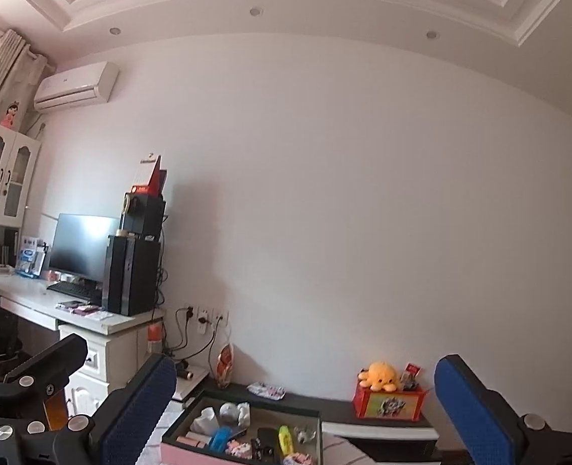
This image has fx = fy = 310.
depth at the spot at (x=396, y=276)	5.1 feet
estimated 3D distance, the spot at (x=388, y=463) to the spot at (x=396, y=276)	3.1 feet
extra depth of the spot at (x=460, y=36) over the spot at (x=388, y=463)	1.2 feet
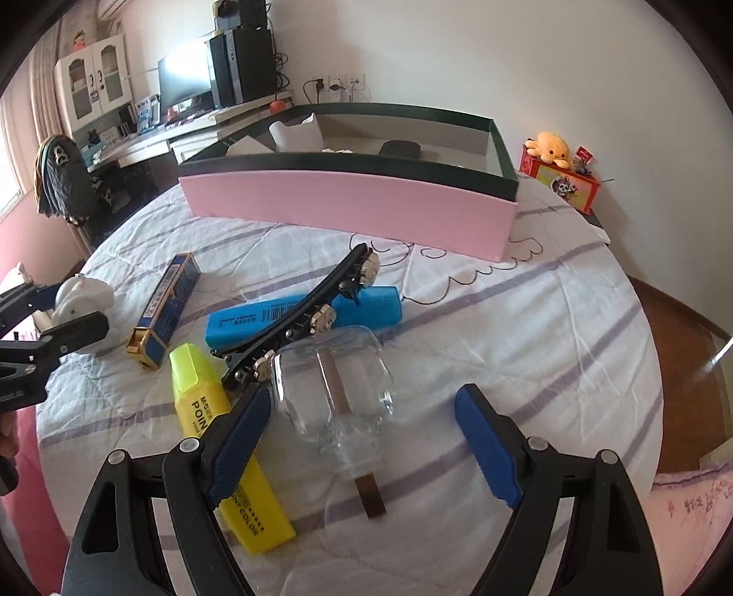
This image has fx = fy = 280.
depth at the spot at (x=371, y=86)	3.1 feet
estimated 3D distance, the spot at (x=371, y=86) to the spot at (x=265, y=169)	3.9 feet
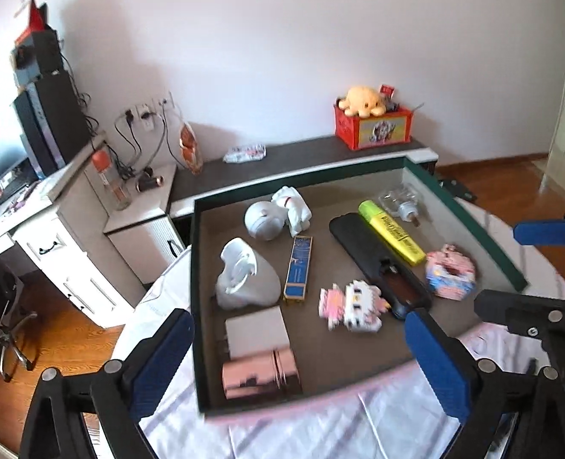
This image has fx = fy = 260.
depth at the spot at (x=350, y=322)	0.7 feet
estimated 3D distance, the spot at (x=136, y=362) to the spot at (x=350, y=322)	0.6 feet
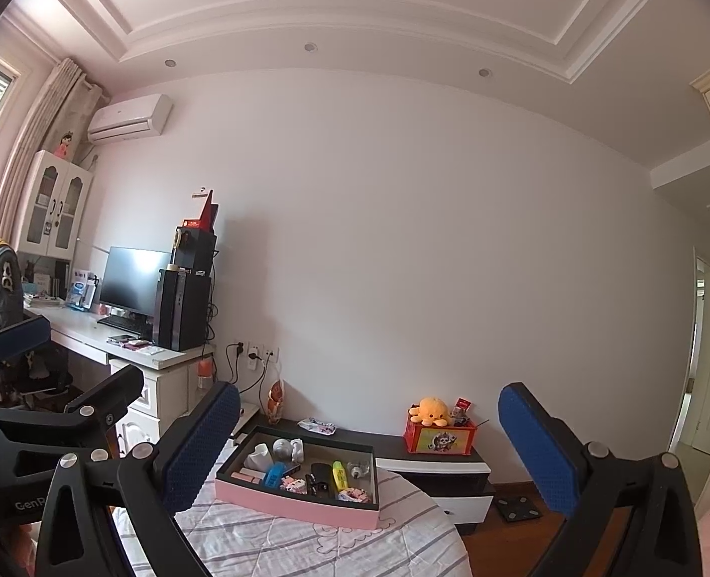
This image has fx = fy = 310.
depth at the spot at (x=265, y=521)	1.3 feet
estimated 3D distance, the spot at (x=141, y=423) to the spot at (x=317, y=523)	3.6 feet
